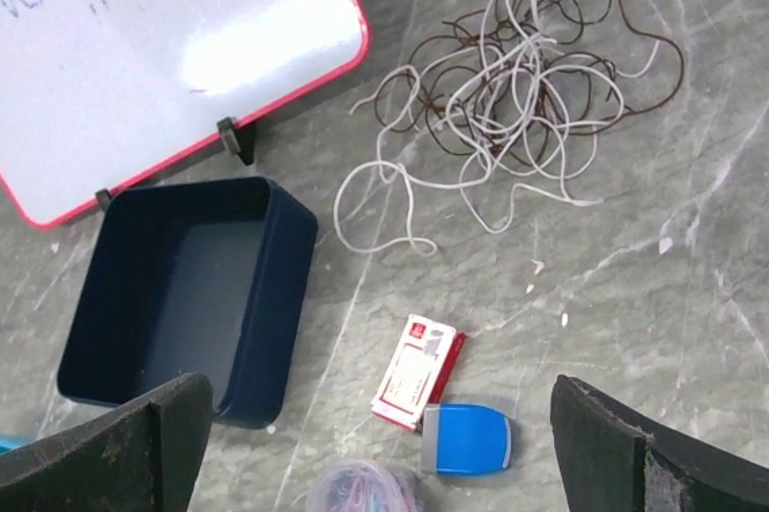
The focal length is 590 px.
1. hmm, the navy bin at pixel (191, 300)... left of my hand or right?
Left
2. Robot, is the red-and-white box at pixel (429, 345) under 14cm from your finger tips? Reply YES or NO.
NO
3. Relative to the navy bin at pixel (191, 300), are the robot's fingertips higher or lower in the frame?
Lower
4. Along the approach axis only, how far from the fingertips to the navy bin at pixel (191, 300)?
0.257m
